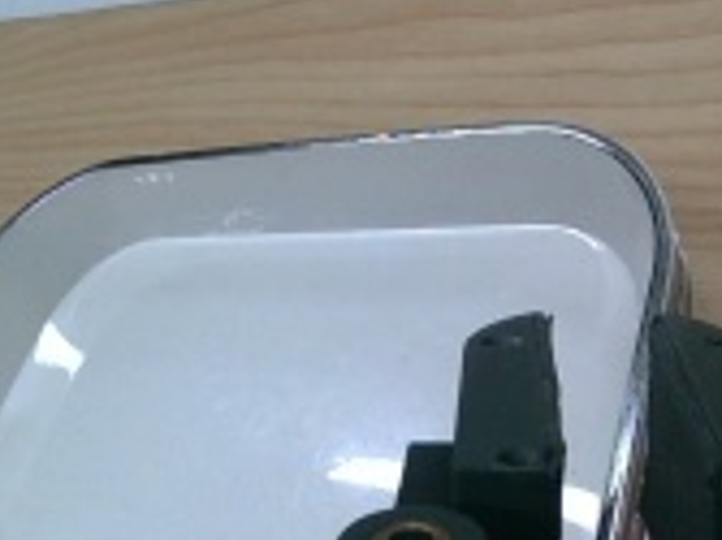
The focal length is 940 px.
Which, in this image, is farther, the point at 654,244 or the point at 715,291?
the point at 715,291

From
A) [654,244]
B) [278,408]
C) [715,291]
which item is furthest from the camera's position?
[278,408]

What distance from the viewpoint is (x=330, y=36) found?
25.8 cm

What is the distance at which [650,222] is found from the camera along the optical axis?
0.436ft

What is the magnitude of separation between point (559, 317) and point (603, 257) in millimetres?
13

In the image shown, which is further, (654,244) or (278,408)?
(278,408)

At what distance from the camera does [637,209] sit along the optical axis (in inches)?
5.60

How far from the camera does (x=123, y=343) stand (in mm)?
213

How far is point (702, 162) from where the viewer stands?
0.172 meters

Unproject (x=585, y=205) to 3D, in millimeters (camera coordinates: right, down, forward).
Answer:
(39, -11, 160)

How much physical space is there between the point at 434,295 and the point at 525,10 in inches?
3.32

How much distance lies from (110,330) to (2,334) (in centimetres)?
2.2

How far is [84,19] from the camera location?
332 millimetres

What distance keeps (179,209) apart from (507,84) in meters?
0.077

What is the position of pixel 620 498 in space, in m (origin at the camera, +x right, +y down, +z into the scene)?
(0.028, 0.024, 0.096)

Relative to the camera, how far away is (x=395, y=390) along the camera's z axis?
0.172 metres

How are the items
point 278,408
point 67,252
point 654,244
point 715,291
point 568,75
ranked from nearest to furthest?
point 654,244, point 715,291, point 278,408, point 568,75, point 67,252

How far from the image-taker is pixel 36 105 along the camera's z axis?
0.313m

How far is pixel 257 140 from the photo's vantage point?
24.6cm

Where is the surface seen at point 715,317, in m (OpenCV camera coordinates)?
(0.060, 0.008, 0.153)

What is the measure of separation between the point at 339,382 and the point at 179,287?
2.08 inches

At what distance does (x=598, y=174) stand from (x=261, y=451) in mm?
81

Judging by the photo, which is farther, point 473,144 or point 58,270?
point 58,270
